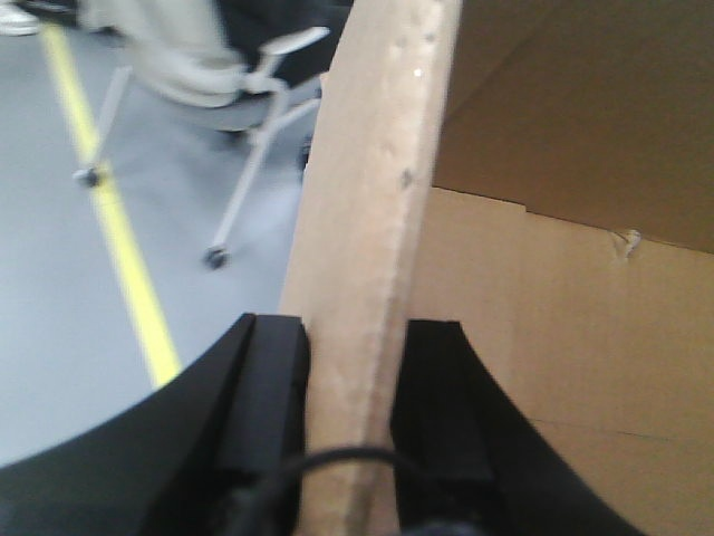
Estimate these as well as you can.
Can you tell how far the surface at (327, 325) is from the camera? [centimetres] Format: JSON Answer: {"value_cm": 10}
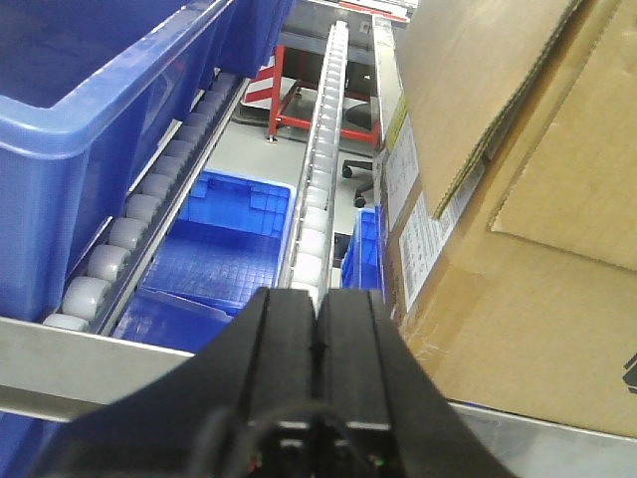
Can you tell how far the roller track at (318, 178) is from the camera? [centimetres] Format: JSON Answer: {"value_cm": 52}
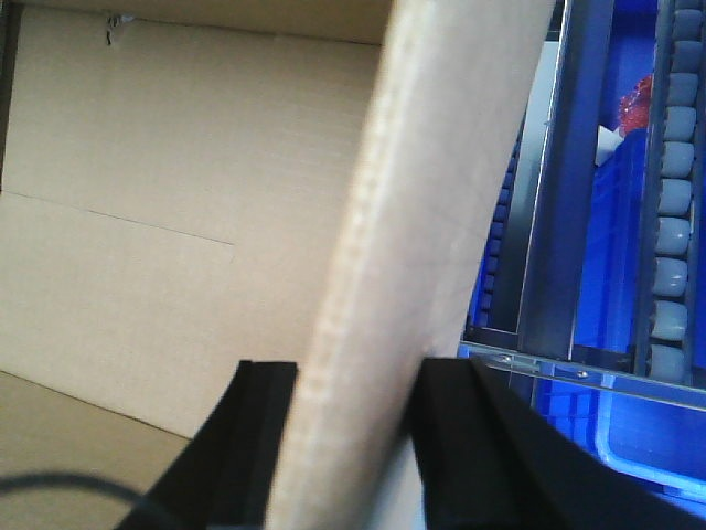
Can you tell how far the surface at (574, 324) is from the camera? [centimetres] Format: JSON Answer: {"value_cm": 42}
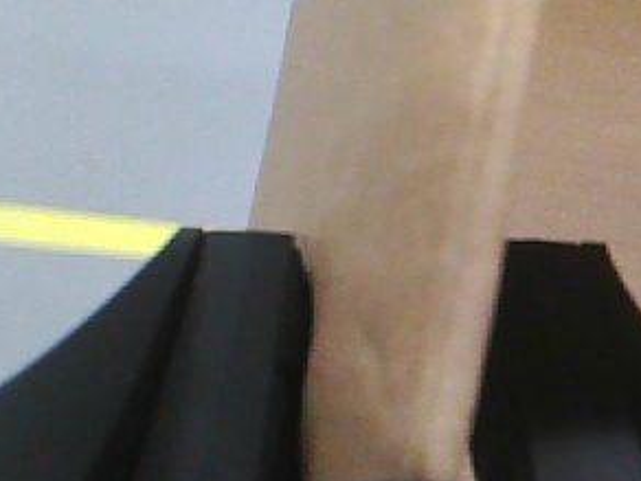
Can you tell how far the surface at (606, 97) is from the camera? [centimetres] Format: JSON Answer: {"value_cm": 35}
